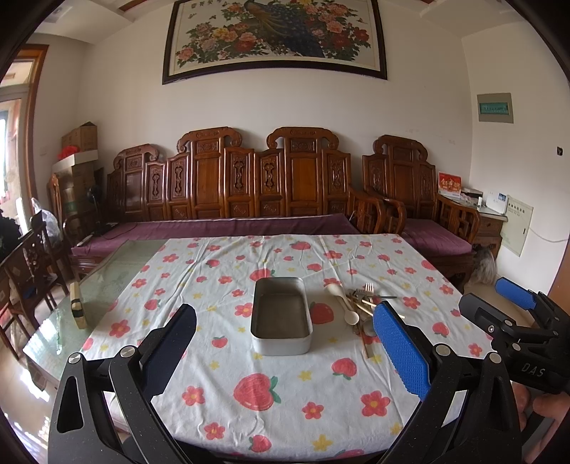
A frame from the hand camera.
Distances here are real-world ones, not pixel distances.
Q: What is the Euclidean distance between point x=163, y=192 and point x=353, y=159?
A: 59.2 inches
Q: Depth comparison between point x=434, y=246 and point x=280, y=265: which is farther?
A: Point x=434, y=246
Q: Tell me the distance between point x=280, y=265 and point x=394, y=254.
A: 17.7 inches
